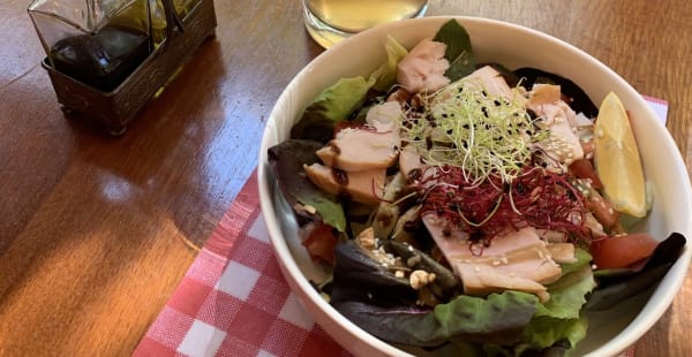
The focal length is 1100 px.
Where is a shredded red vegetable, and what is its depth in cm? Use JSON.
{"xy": [504, 202], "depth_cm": 53.0}
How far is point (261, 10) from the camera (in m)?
0.717
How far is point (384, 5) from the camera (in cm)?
66.4
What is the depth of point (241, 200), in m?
0.607
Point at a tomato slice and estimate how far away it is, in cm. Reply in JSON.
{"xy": [622, 250], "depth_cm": 52.6}
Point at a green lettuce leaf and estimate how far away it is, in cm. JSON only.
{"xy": [331, 108], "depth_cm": 56.7}
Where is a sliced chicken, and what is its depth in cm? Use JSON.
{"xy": [499, 259], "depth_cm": 51.5}
